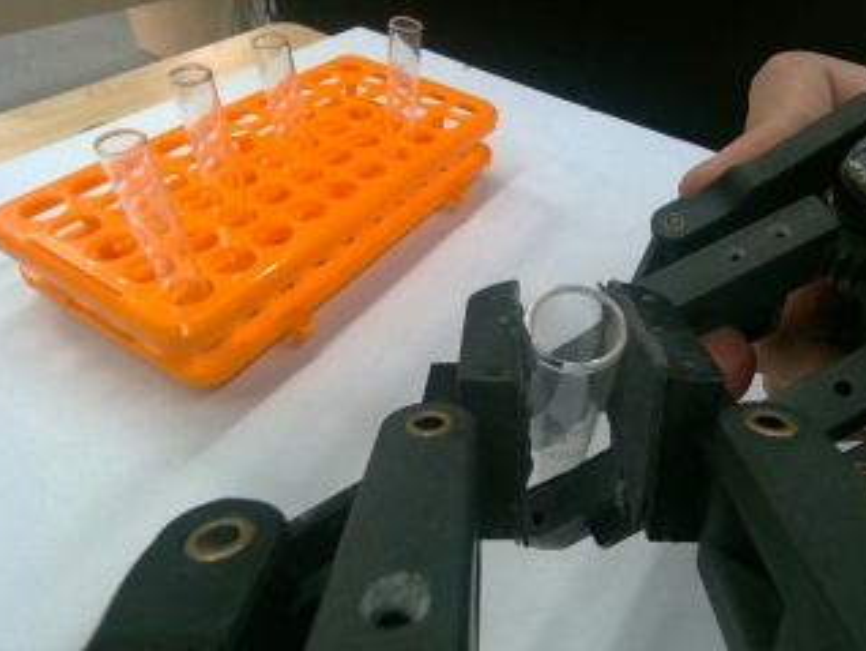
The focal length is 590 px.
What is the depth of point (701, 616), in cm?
21.0
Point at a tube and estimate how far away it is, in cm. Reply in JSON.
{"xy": [121, 145], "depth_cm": 18.1}
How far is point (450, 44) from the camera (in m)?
1.24
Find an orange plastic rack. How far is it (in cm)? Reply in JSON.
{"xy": [341, 192], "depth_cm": 29.6}
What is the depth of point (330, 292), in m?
0.29
